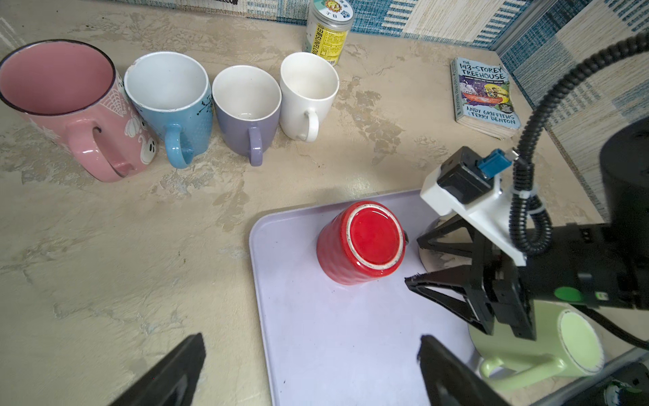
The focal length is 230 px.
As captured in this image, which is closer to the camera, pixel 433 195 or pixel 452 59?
pixel 433 195

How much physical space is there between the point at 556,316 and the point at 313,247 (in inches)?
11.09

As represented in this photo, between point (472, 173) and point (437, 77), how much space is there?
1.647 feet

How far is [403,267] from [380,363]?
4.87 inches

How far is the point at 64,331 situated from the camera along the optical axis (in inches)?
9.02

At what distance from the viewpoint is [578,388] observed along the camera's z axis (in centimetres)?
33.8

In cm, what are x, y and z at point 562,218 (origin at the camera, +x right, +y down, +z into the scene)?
(52.5, 4.3, 47.4)

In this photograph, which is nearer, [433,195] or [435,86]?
[433,195]

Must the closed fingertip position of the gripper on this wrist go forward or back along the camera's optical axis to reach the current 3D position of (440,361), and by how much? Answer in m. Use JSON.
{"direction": "back", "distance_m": 0.017}

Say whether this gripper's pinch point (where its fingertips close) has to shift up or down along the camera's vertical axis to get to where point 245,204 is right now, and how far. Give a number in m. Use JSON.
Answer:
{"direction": "up", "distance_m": 0.040}

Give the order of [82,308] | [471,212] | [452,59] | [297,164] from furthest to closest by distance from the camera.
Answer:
1. [452,59]
2. [297,164]
3. [82,308]
4. [471,212]

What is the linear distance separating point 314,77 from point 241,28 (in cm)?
23.7

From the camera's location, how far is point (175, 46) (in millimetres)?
403

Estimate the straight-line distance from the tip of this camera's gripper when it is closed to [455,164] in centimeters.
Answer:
16.0

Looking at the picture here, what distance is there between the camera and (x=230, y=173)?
1.101 feet

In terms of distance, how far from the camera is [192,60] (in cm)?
26.6

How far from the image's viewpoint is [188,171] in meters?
0.322

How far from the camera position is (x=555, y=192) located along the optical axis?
0.501 metres

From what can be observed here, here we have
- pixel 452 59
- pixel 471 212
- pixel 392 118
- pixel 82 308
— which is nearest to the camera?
pixel 471 212

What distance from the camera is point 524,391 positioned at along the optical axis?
316mm

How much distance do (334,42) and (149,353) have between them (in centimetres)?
51.5

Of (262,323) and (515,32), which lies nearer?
(262,323)

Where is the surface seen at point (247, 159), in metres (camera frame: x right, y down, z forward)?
(-0.099, -0.052, 0.351)

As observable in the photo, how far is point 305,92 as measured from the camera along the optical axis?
0.365 metres

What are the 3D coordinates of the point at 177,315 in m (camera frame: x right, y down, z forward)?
(-0.151, 0.126, 0.256)

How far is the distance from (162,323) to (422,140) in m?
0.500

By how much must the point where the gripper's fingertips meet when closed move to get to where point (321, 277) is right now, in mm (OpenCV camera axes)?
(14, 52, 212)
